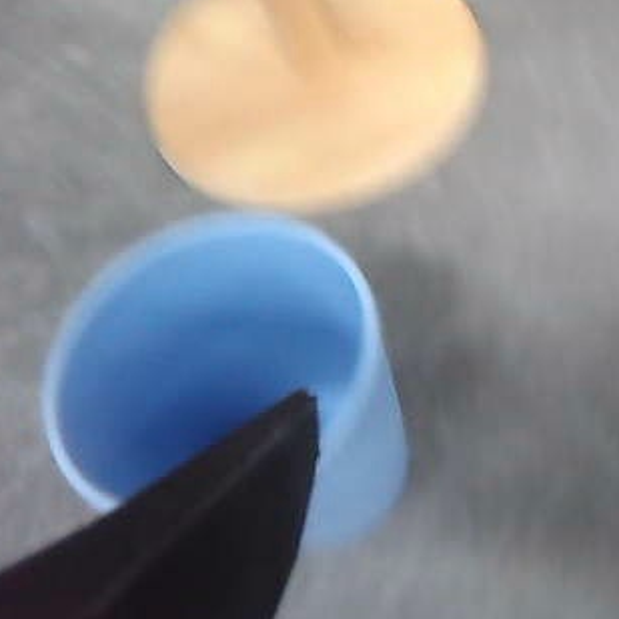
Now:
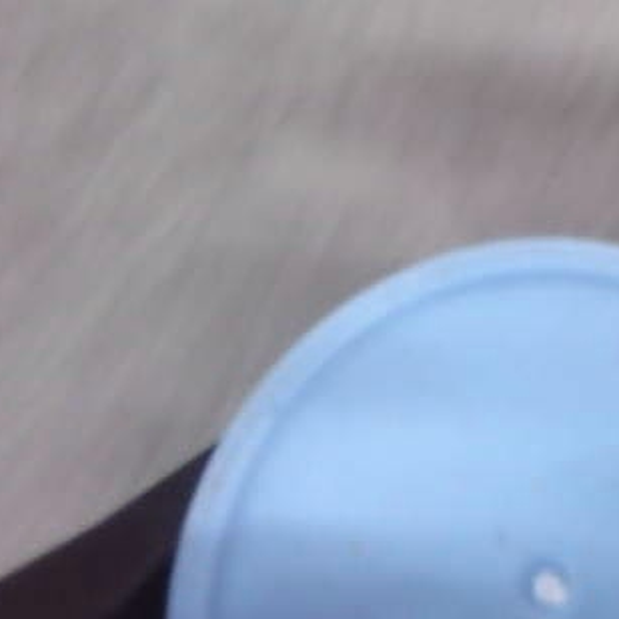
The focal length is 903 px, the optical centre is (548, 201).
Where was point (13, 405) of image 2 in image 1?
out of view
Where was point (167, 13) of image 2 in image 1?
out of view
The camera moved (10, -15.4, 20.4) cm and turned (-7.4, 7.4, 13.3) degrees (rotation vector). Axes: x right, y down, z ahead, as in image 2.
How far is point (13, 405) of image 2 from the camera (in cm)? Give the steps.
Match in image 1: out of view, so can't triangulate
Depth by eye ≈ 19.2 cm
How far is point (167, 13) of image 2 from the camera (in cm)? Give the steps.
Match in image 1: out of view, so can't triangulate
Depth by eye ≈ 22.9 cm
